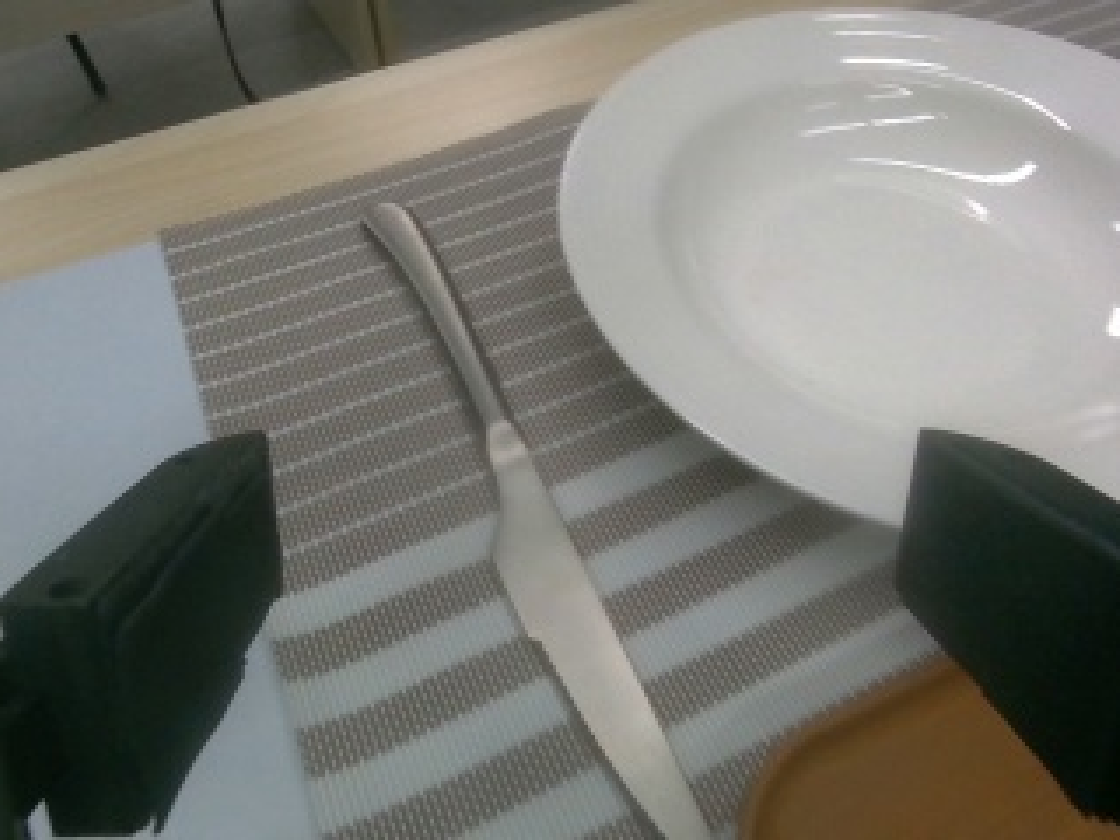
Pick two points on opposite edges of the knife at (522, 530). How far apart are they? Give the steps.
Actual size ≈ 1.8 cm
Endpoints: (494, 544), (557, 514)
Apparent size = √((557 - 494)² + (544 - 514)²) = 70 px
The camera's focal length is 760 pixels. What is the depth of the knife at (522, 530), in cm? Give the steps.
Depth = focal length · actual size / apparent size = 760 · 1.8 / 70 = 19.5 cm
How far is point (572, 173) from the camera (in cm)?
22.6
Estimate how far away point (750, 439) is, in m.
0.176
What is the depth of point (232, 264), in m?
0.256
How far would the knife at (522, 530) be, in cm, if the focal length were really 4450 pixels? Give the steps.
Depth = focal length · actual size / apparent size = 4450 · 1.8 / 70 = 114.4 cm
